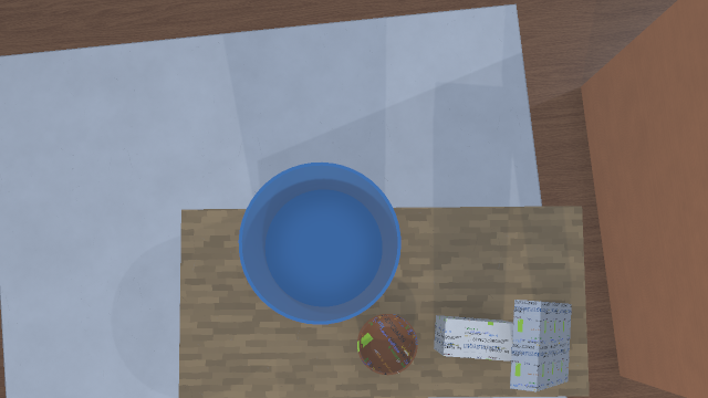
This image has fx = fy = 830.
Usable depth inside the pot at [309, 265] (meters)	0.129 m
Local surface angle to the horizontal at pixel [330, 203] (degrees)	0°
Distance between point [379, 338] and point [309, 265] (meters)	0.140 m
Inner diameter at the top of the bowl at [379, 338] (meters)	0.077 m
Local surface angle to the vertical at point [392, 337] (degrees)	90°
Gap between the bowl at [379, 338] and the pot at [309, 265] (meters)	0.029 m
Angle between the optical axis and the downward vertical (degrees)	6°
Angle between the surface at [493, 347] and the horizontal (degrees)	0°
